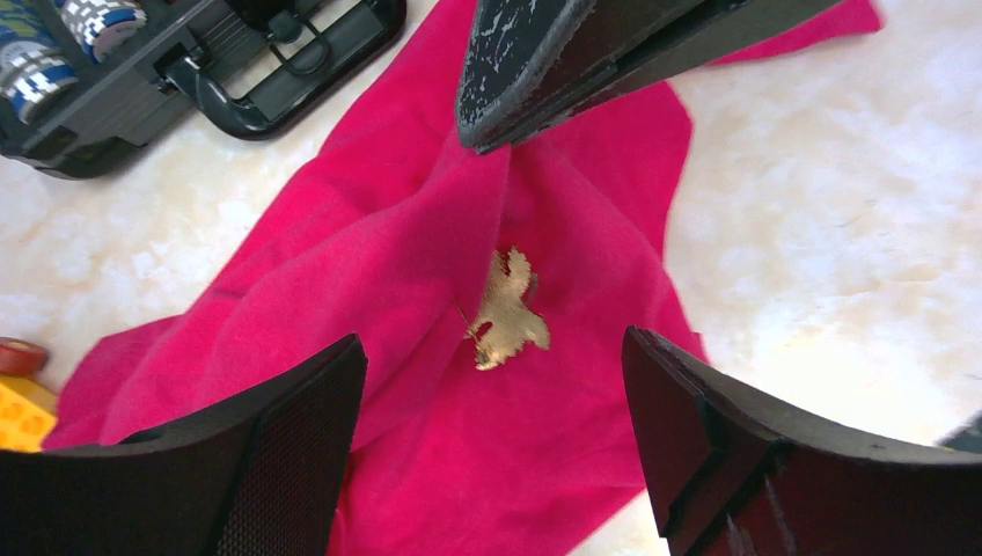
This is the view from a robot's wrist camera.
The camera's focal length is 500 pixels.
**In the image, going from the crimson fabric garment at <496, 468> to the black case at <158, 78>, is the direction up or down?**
up

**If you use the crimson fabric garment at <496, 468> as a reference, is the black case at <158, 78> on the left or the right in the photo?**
left

